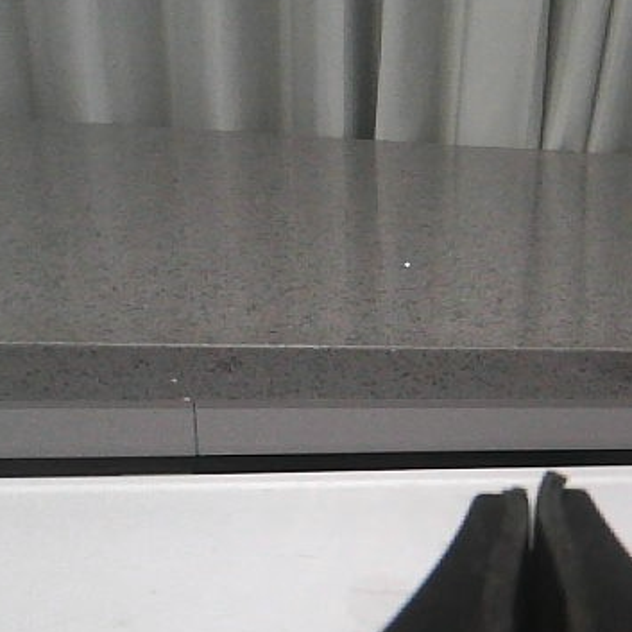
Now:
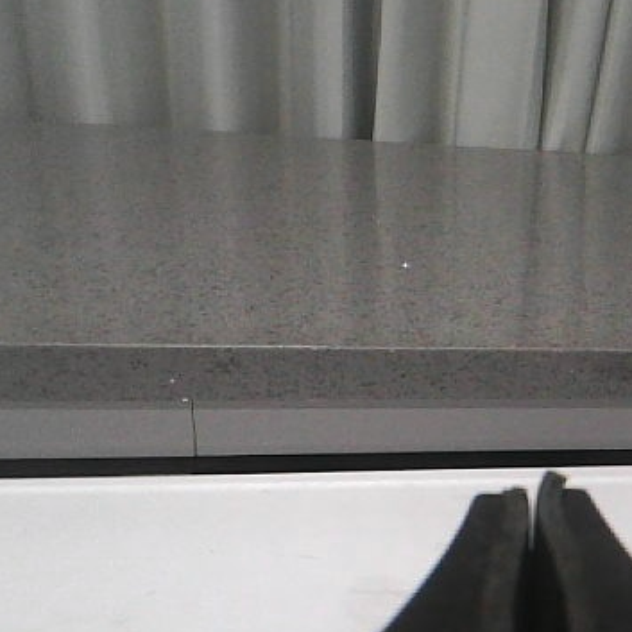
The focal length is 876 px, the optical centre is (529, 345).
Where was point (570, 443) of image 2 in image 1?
[572, 443]
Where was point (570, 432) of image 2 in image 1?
[571, 432]
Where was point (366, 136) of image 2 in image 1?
[367, 136]
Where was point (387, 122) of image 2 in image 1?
[388, 121]
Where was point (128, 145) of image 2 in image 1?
[129, 145]
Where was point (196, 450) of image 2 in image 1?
[197, 449]
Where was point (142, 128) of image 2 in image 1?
[143, 127]
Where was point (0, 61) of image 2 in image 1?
[2, 61]
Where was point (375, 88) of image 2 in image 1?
[376, 88]
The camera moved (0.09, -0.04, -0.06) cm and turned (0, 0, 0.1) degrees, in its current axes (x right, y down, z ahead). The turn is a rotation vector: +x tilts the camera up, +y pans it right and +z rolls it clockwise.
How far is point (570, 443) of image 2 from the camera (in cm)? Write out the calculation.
Same point in image 1: (572, 443)
Lens distortion: small
With the camera's turn undone = (572, 443) rotated by (0, 0, -0.1) degrees = (572, 443)
Parallax in x = 572 - 570 = 2 px, too small to triangulate
Depth ≈ 63.5 cm
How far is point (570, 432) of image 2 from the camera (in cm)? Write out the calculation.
Same point in image 1: (571, 432)
Lens distortion: small
With the camera's turn undone = (571, 432) rotated by (0, 0, -0.1) degrees = (571, 432)
Parallax in x = 571 - 570 = 1 px, too small to triangulate
Depth ≈ 63.1 cm
